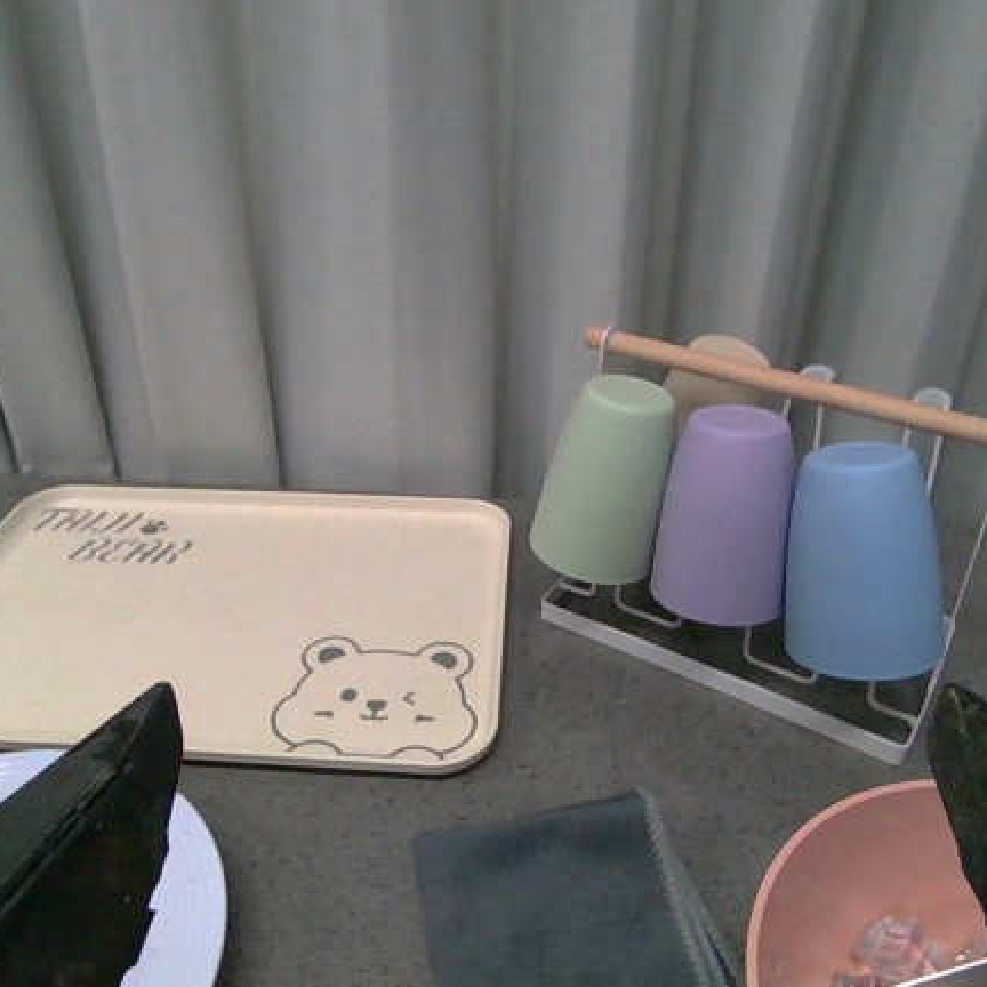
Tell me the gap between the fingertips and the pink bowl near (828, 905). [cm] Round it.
Right now, the pink bowl near (828, 905) is 31 centimetres from the gripper tips.

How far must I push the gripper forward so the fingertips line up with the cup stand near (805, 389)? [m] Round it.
Looking down the gripper's axis, the fingertips are behind the cup stand near (805, 389) by 0.38 metres.

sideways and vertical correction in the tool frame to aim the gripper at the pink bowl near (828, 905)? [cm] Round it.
In the end effector's frame, pointing the fingers straight at the pink bowl near (828, 905) calls for a shift of 13 centimetres right and 24 centimetres down.

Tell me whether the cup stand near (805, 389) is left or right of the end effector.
The cup stand near (805, 389) lies to the gripper's right.

